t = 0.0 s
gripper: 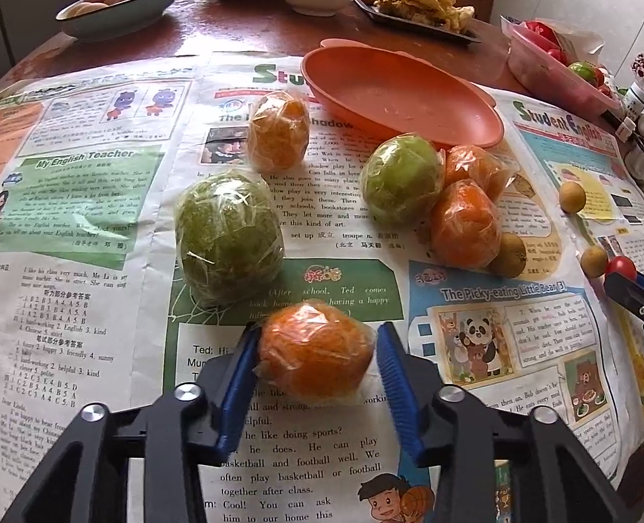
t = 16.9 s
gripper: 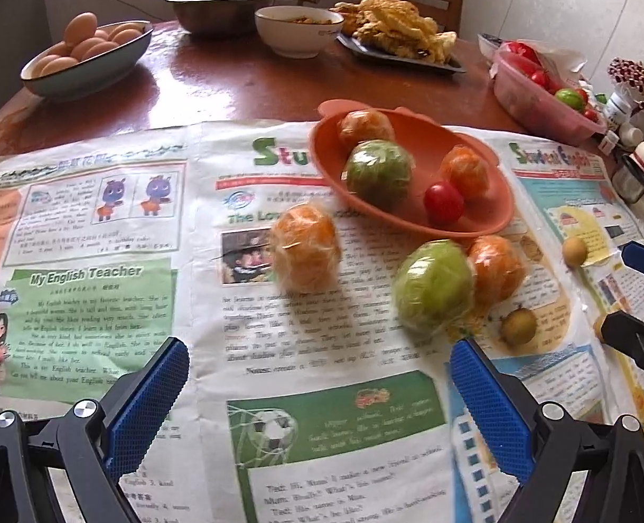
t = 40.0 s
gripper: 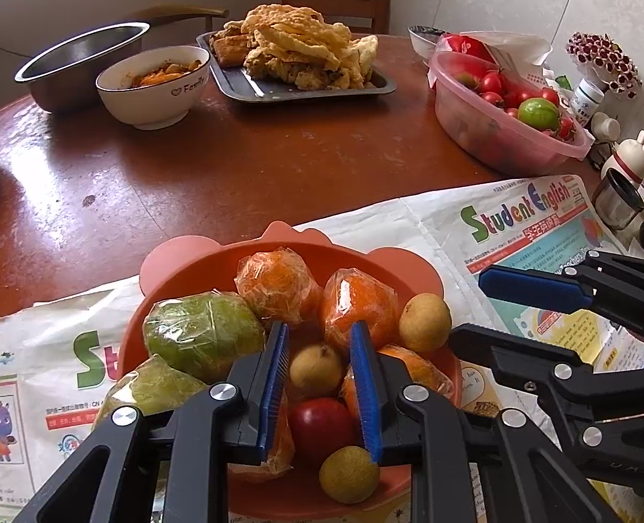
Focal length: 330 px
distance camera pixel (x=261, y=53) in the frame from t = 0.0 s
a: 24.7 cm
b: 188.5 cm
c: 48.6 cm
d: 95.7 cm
a: 24.7 cm
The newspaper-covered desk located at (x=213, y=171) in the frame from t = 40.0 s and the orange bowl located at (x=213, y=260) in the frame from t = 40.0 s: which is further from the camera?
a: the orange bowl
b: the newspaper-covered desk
b: the newspaper-covered desk
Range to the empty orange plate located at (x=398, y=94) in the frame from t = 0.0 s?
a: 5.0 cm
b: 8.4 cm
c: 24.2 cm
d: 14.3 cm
c: 24.2 cm
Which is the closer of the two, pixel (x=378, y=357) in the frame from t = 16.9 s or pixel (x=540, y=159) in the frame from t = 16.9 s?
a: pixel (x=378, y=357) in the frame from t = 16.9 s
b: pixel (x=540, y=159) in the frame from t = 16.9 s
a: pixel (x=378, y=357) in the frame from t = 16.9 s
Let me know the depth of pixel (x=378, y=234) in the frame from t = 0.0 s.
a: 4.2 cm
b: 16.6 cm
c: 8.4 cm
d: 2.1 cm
b: 16.6 cm
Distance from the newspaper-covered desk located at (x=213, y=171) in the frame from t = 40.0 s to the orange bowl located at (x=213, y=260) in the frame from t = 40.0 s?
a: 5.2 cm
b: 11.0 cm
b: 11.0 cm
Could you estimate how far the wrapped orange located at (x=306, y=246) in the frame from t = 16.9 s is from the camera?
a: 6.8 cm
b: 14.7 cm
b: 14.7 cm
